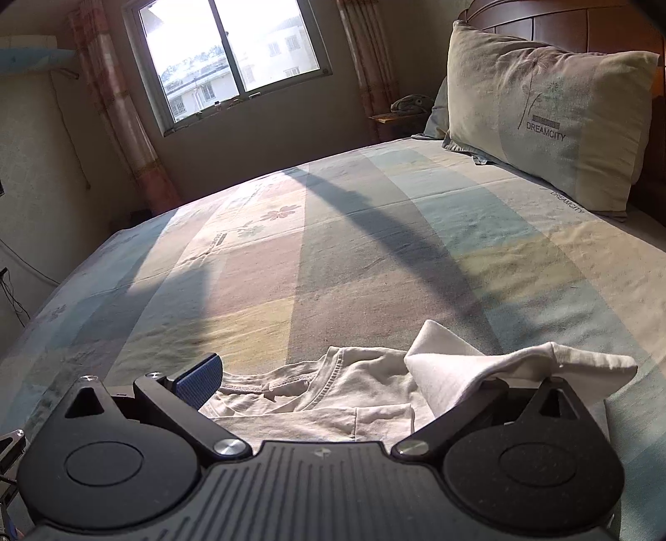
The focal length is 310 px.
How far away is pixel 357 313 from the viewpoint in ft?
1.294

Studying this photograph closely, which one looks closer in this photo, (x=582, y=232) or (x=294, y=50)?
(x=582, y=232)

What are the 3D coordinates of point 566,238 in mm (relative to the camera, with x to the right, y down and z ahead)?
(389, -76, 377)

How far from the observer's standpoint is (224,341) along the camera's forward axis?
433 millimetres

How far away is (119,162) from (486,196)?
2661 millimetres

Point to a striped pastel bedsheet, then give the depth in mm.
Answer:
(333,250), 548 mm

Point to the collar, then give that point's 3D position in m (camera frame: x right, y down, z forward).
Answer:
[329,374], at (0.008, 0.093, 0.321)

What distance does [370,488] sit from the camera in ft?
0.150

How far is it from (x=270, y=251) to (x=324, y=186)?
1.277 feet

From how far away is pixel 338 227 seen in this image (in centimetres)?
62.2

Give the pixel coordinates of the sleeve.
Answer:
[449, 366]

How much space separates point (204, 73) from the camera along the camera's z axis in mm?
1905

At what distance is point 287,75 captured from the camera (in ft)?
6.448

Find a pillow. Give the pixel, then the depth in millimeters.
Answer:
[550, 120], 419 millimeters

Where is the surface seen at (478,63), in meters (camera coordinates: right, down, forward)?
(0.396, -0.565, 0.562)

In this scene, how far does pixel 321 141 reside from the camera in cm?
209.9

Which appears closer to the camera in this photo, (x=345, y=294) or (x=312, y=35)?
(x=345, y=294)

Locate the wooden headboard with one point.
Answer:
[561,25]

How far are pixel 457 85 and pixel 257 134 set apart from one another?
1.741 m

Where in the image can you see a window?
(232, 54)

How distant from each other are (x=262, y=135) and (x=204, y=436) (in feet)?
7.740

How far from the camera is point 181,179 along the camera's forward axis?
2.223m

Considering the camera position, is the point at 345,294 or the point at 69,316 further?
the point at 69,316
